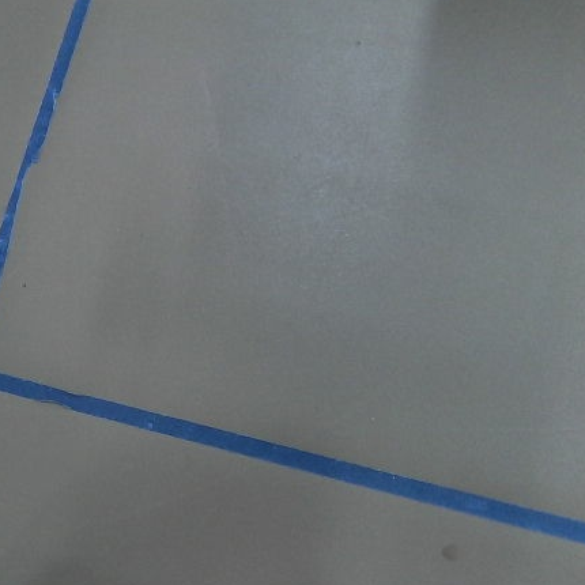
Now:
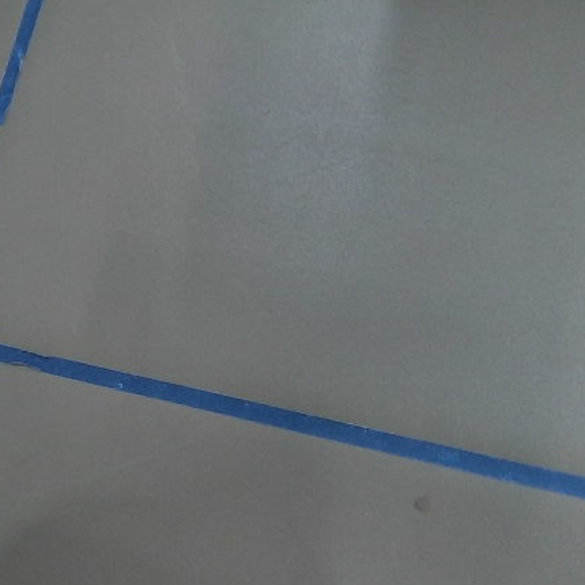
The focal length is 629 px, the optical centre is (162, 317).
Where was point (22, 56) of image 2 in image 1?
[56, 95]
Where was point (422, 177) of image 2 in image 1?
[452, 225]
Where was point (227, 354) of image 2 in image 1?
[257, 397]
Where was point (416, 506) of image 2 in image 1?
[445, 555]
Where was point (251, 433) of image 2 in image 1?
[279, 476]
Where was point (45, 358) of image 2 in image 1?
[75, 396]
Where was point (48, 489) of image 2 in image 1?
[76, 527]
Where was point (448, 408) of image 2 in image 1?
[477, 457]
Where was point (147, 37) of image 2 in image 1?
[180, 80]
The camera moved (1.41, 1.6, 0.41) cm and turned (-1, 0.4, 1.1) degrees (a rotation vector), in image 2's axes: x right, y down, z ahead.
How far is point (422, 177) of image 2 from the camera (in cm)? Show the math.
Same point in image 1: (452, 225)
Lens distortion: small
Corrected for the turn = (452, 225) rotated by (1, -0.4, -1.1) degrees = (446, 209)
Parallax in y = 209 − 177 = 32 px
Pixels from centre = 209 − 317 = -108 px
Depth = (focal length × move down − pixels from centre × move ahead) / parallax = (629 × 1.6 − (-108) × 0.41) / 32 = (1006.4 − (-44.28)) / 32 = 1050.68 / 32 = 32.8 cm
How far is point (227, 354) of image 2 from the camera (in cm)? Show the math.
Same point in image 1: (257, 397)
Lens distortion: small
Corrected for the turn = (257, 397) rotated by (1, -0.4, -1.1) degrees = (254, 384)
Parallax in y = 384 − 354 = 30 px
Pixels from centre = 384 − 317 = 67 px
Depth = (focal length × move down − pixels from centre × move ahead) / parallax = (629 × 1.6 − 67 × 0.41) / 30 = (1006.4 − 27.47) / 30 = 978.93 / 30 = 32.6 cm
